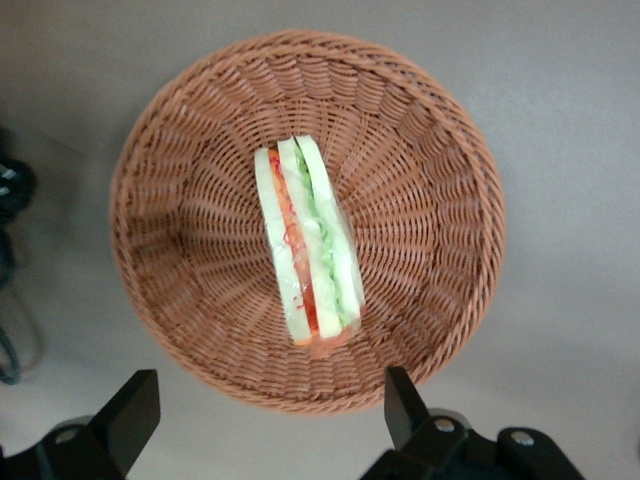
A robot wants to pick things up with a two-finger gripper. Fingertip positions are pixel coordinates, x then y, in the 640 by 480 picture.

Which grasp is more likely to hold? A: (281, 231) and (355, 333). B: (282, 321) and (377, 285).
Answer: B

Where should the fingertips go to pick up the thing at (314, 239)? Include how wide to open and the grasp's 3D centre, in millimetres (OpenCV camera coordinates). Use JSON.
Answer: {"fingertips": [[258, 283], [378, 261]], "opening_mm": 76, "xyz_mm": [-3, 17, 239]}

